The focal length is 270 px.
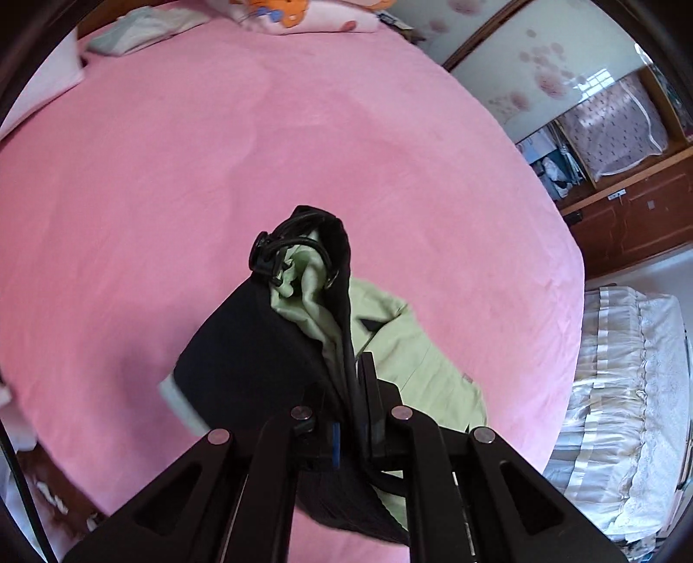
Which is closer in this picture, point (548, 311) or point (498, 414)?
point (498, 414)

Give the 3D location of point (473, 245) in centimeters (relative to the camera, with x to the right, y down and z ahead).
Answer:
(29.3, -10.8, 55.9)

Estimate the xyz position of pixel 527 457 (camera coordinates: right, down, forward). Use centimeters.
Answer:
(48.8, 44.2, 48.9)

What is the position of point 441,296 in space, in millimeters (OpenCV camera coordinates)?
(178, 7, 476)

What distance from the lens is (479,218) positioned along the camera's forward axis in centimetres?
60.2

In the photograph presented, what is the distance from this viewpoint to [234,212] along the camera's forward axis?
0.356 meters

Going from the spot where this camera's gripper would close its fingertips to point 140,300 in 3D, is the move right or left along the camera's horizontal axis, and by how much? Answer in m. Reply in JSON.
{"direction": "left", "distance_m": 0.265}

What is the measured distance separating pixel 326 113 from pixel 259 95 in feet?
0.497

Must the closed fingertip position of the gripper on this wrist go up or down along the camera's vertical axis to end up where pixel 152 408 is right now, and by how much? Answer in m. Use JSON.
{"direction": "down", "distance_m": 0.111}

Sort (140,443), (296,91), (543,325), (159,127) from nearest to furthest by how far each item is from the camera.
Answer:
(140,443)
(159,127)
(296,91)
(543,325)

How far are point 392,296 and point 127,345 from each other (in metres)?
0.398

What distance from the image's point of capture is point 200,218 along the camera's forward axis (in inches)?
13.04

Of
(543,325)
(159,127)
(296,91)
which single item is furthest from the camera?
(543,325)

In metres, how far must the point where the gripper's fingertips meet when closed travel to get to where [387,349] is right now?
0.268

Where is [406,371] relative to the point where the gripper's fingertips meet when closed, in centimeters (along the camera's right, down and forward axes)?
(9.3, 8.5, 25.9)

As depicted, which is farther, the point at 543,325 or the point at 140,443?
the point at 543,325

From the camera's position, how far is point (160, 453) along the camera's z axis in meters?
0.238

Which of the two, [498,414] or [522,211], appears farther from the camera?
[522,211]

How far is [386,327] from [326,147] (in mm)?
345

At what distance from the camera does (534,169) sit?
1.517 meters

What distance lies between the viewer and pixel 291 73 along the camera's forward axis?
48.0cm

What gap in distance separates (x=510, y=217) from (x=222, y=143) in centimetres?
78.3

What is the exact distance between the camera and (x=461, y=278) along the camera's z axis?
511mm

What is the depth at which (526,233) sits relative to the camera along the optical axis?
0.719m

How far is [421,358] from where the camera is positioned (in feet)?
1.351

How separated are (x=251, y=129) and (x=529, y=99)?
179.8cm

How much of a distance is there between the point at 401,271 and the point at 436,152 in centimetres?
39.4
